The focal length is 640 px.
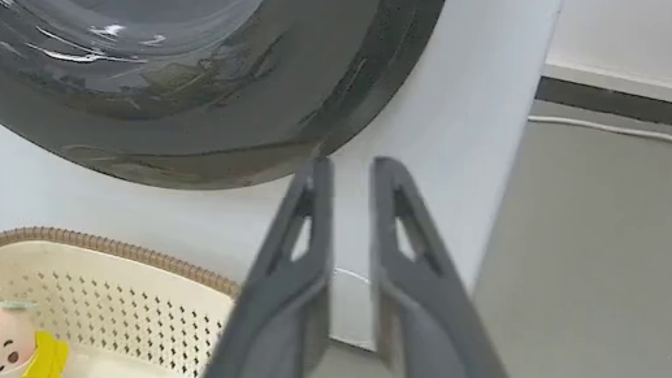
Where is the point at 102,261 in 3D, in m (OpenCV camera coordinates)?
(-0.209, 0.064, 0.574)

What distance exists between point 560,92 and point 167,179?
0.695m

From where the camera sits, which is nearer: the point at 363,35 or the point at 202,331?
the point at 363,35

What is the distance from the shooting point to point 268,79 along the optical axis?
0.401m

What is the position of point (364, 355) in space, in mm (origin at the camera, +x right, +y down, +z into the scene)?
(28, 167, 659)

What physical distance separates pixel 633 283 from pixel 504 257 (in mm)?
150

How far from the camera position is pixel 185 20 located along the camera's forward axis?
47.1 centimetres

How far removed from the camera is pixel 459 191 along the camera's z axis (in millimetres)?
466

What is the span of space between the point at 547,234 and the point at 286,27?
0.549 meters

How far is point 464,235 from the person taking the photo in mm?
494

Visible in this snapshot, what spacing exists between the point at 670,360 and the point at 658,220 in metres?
0.214

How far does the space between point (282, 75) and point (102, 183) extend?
0.905 ft

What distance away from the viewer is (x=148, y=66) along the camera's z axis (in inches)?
17.65

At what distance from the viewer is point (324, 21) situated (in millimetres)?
361

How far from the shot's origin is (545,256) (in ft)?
2.571

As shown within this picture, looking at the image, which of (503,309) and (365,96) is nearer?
(365,96)

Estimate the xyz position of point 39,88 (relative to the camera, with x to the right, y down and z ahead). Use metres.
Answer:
(-0.225, -0.076, 0.478)

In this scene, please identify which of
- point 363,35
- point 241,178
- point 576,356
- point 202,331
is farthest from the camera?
point 576,356

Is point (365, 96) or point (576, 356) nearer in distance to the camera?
point (365, 96)

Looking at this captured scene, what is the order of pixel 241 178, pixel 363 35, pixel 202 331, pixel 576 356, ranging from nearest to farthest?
pixel 363 35 < pixel 241 178 < pixel 202 331 < pixel 576 356

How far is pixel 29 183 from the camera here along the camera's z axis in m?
0.628

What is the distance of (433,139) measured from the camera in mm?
441

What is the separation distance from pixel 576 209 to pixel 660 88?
25.0 cm
